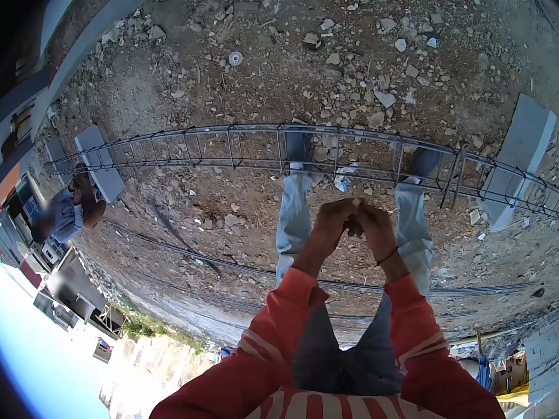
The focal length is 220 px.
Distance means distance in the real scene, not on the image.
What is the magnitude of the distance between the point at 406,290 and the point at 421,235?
27.2 centimetres

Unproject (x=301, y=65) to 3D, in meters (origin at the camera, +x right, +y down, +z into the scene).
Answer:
(0.066, -0.518, 0.641)

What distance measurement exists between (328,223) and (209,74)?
0.803m

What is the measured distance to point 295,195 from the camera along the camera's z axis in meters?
0.751

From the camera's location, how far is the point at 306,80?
679 millimetres

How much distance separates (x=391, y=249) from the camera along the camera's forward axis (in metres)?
0.361

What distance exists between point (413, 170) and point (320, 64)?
1.872 feet

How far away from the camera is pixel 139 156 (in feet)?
3.903

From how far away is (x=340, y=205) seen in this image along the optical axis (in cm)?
41.9

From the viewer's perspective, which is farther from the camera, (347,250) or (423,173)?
(347,250)

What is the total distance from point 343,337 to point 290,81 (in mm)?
2891

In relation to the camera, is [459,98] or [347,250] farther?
[347,250]

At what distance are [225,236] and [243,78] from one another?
1085 millimetres

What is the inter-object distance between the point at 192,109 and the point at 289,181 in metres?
0.585

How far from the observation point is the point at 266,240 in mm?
1383

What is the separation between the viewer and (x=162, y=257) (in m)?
2.307

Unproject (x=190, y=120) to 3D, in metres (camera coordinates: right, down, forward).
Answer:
(-0.439, -0.429, 0.915)

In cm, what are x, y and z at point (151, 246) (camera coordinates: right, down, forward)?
(-157.7, 44.4, 225.5)

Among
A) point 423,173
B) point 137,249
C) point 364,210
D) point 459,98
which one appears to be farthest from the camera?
point 137,249

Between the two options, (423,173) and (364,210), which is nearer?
(364,210)

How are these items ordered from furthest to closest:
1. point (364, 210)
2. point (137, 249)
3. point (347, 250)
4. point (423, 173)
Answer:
1. point (137, 249)
2. point (347, 250)
3. point (423, 173)
4. point (364, 210)

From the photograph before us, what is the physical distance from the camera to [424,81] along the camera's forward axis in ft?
1.737

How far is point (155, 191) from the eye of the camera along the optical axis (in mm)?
1405
